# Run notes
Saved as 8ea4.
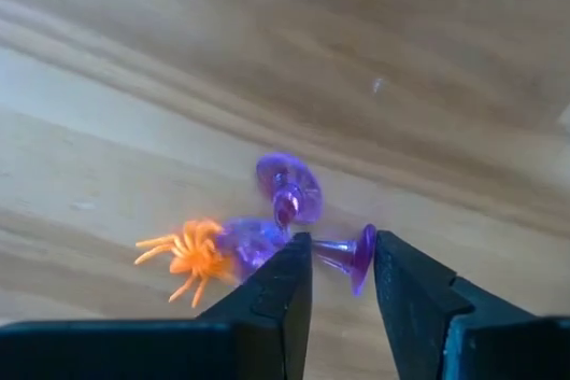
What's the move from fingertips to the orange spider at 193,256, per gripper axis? 4.9 centimeters left; 0.4 centimeters down; 0.0 centimeters back
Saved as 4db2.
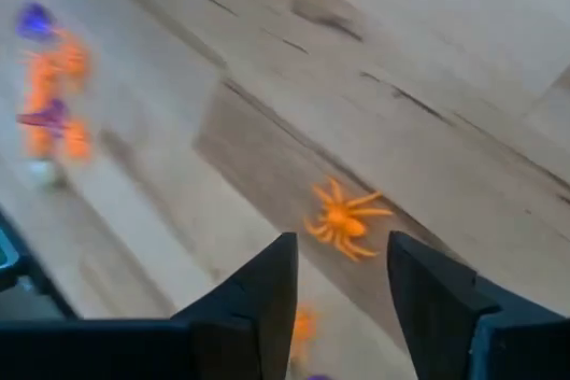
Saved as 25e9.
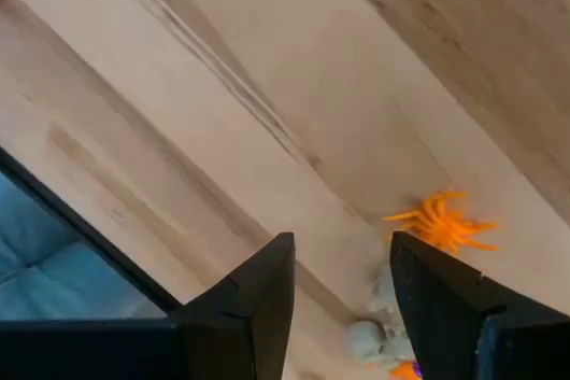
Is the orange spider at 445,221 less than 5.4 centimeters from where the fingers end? yes
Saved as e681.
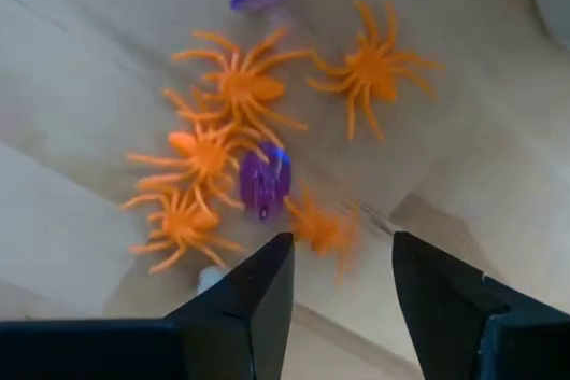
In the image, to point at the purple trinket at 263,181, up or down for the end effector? up
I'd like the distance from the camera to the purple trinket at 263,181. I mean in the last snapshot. 10.3 centimeters
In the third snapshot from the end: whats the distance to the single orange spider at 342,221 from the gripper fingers 2.3 centimeters
